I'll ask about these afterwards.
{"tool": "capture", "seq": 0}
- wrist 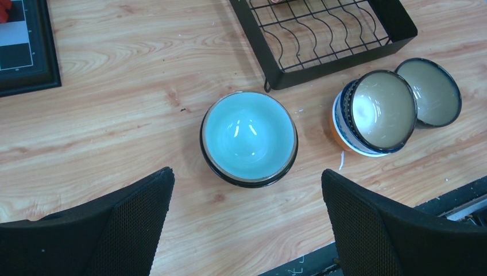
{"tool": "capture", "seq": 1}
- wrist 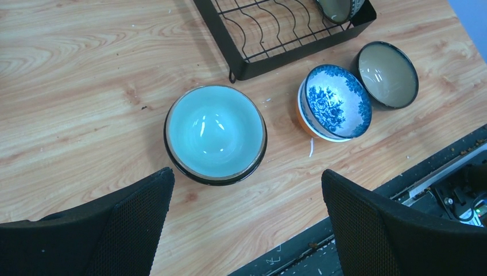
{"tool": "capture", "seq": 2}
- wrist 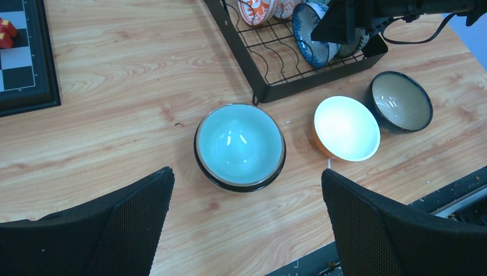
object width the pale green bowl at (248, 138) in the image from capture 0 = 12.4 centimetres.
